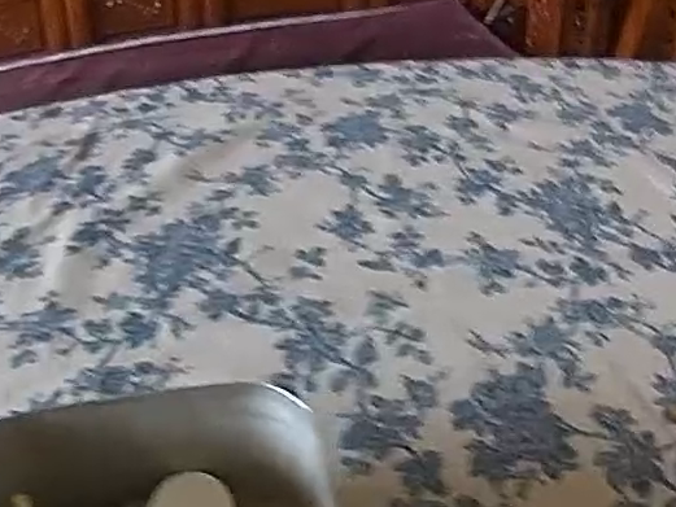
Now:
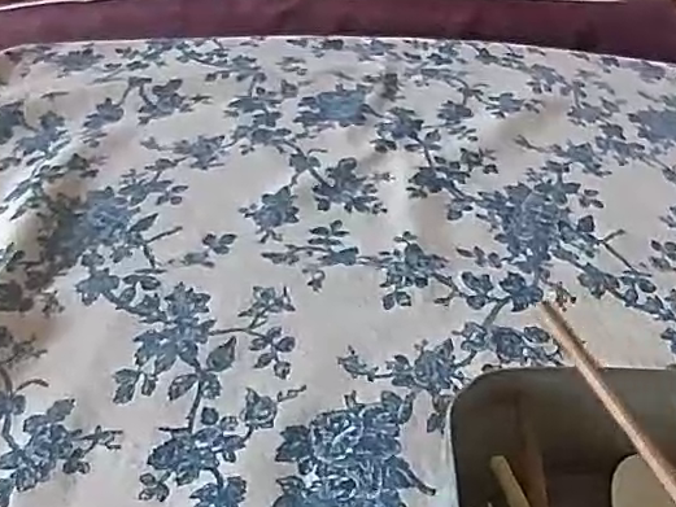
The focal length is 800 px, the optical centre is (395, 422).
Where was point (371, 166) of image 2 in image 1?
[42, 231]
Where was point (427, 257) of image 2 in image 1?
[61, 311]
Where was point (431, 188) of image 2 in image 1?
[88, 242]
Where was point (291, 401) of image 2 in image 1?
out of view
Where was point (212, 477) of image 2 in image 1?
out of view
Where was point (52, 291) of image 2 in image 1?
out of view
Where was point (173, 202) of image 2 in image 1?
out of view
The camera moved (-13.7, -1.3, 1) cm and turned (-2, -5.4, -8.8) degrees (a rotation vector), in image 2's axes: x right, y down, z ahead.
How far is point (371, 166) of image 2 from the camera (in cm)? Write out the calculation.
Match in image 1: (42, 231)
Lens distortion: too large to triangulate
Depth by eye ≈ 44.4 cm
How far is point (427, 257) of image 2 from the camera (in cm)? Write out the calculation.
Match in image 1: (61, 311)
Lens distortion: too large to triangulate
Depth by eye ≈ 37.8 cm
